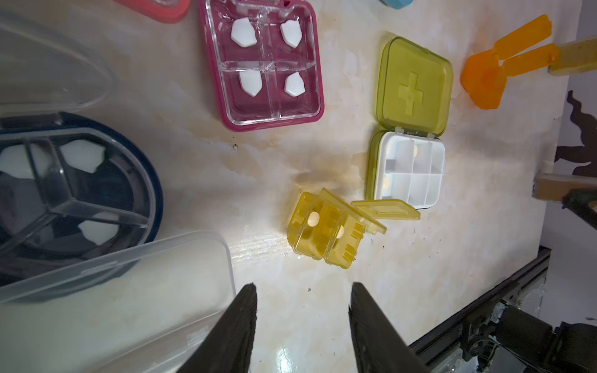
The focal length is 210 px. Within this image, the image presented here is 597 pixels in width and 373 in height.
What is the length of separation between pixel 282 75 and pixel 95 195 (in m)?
0.11

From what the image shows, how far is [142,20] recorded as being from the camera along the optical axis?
0.334 feet

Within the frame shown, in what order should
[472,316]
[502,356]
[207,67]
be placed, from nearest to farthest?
[207,67] → [472,316] → [502,356]

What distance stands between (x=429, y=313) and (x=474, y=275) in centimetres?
11.5

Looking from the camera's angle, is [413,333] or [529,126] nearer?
[413,333]

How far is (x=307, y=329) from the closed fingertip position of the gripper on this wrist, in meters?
0.11

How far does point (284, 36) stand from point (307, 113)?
0.04 metres

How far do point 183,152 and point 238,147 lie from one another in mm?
31

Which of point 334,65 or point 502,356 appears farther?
point 502,356

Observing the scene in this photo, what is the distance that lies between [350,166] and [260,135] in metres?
0.08

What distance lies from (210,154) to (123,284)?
0.262 ft

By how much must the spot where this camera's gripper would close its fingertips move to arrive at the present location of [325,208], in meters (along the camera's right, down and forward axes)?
(0.018, -0.033, 0.048)

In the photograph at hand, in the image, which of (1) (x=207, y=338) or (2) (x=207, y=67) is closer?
(1) (x=207, y=338)

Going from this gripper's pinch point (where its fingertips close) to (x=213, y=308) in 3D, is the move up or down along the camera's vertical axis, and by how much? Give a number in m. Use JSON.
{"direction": "down", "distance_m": 0.028}

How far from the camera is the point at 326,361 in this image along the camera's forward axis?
194 millimetres

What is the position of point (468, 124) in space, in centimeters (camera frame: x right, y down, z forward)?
(21.2, -6.7, 26.2)

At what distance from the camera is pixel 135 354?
118 millimetres

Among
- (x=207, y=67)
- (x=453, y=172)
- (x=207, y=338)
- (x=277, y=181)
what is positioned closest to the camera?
(x=207, y=338)

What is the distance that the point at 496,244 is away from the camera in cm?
34.7

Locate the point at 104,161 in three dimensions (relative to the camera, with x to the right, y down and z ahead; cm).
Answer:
(-8.7, -0.8, 9.3)

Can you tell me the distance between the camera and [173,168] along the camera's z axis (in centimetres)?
11.6

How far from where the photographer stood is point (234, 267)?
0.14 m

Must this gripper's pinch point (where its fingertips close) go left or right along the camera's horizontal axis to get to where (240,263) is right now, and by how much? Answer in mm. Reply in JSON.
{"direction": "left", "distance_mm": 40}

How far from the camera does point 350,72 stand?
166 millimetres

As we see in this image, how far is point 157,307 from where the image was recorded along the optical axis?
122mm

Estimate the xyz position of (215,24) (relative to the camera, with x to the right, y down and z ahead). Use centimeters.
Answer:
(-4.3, -7.5, 10.7)

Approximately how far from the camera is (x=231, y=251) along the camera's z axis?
5.44 inches
